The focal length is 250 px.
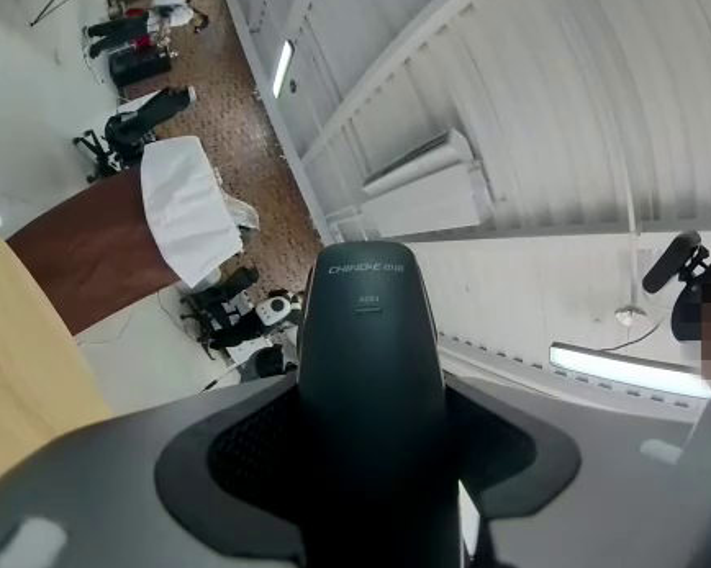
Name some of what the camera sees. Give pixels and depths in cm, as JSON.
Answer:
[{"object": "handset", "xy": [374, 413], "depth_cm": 9.2}]

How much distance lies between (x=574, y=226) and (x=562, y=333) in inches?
38.89

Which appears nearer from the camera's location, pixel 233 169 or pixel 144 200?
pixel 144 200

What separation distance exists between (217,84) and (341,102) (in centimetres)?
254.2

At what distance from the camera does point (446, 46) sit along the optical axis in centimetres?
130.3

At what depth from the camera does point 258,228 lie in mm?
1258

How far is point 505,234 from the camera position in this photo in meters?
1.746

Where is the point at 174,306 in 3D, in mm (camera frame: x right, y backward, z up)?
(-2127, -2585, -304)

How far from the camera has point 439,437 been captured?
0.293 ft

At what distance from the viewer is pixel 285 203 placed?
4.003m

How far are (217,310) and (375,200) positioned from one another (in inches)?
97.18

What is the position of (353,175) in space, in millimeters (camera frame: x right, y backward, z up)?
(-44, -3228, 1499)

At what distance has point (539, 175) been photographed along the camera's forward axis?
133.8 cm

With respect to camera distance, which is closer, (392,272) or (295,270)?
(392,272)

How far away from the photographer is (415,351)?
101mm

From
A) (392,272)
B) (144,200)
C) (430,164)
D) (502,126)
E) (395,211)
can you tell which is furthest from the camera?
(395,211)

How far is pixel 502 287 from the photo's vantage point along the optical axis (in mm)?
2108

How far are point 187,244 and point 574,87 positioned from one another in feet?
6.646
